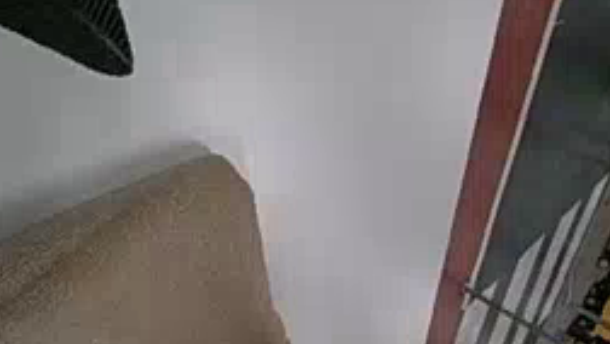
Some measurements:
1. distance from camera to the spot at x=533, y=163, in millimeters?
3526 millimeters
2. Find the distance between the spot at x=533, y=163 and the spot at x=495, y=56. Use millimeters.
1103 millimeters
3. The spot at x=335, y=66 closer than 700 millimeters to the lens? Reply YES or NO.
YES
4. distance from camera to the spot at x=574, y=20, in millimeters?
3055 millimeters
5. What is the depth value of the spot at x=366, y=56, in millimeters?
407 millimeters
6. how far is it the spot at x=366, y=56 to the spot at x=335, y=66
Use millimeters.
36 millimeters
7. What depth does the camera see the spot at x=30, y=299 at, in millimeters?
248 millimeters
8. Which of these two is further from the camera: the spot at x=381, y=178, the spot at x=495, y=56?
The spot at x=495, y=56
